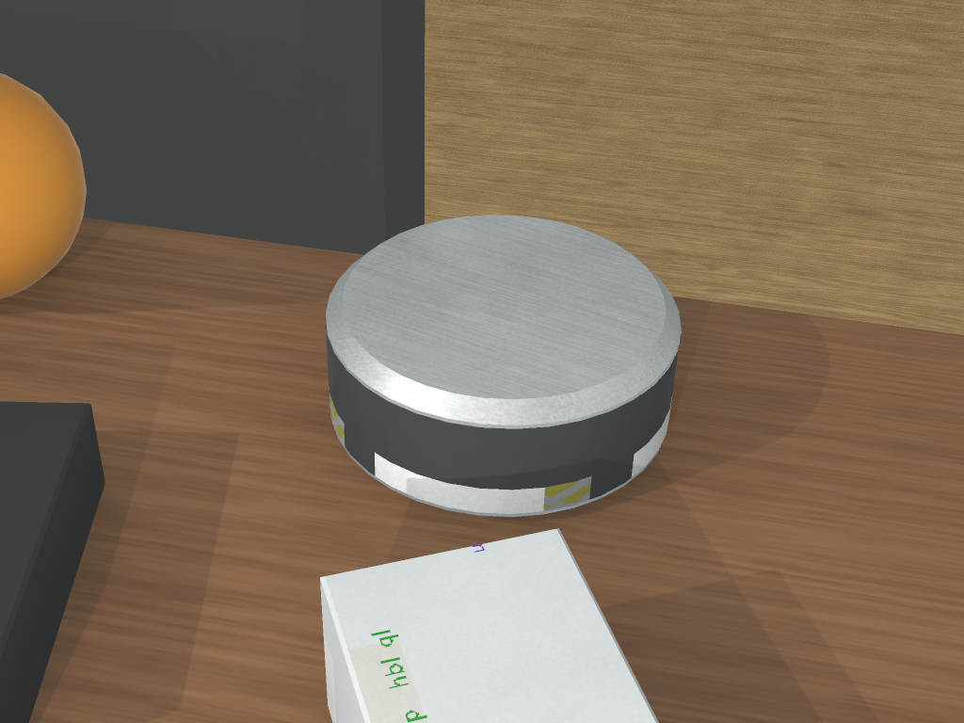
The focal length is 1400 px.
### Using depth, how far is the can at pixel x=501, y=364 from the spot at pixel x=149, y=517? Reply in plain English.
The straight-line distance between the can at pixel x=501, y=364 and the spot at pixel x=149, y=517 is 3.5 inches.

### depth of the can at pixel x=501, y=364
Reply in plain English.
The can at pixel x=501, y=364 has a depth from the camera of 12.4 inches.

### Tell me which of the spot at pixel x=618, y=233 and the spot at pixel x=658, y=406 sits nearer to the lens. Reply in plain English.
Looking at the spot at pixel x=618, y=233 and the spot at pixel x=658, y=406, what sits nearer the lens is the spot at pixel x=658, y=406.

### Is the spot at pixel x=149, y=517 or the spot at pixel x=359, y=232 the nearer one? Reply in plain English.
Of the spot at pixel x=149, y=517 and the spot at pixel x=359, y=232, the one in front from the camera's view is the spot at pixel x=149, y=517.

